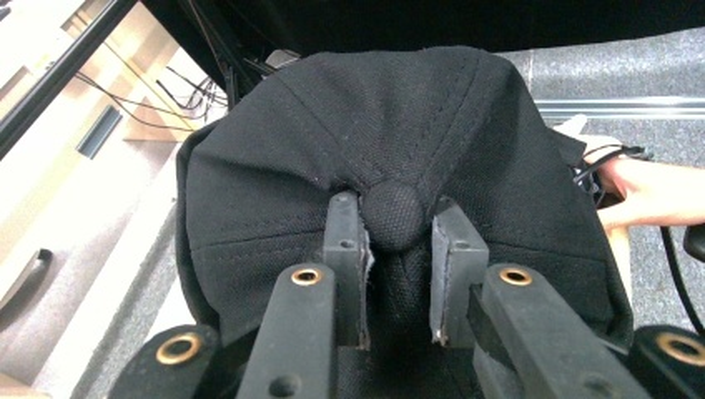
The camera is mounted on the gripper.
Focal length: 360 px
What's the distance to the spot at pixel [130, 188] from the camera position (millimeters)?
I'd estimate 1704 mm.
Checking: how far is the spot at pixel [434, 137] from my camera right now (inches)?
Close to 4.5 in.
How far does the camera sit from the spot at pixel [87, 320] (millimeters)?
The spot at pixel [87, 320] sits about 1382 mm away.
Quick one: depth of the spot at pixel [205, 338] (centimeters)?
The camera is 6.0 cm from the spot at pixel [205, 338].
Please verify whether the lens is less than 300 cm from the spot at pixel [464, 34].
yes
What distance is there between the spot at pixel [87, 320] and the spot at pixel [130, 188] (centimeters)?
About 61.0 cm, straight-line.
